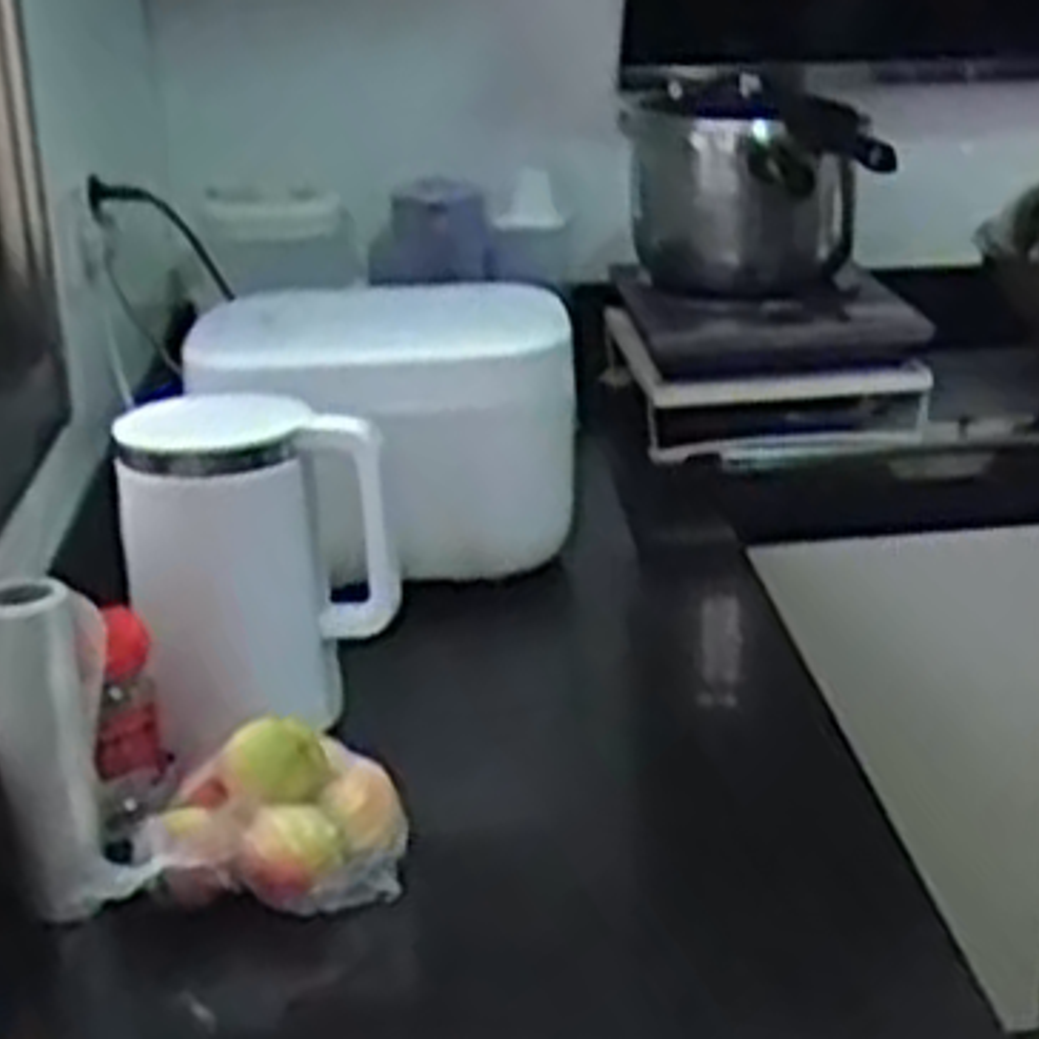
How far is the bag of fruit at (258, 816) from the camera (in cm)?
107.1
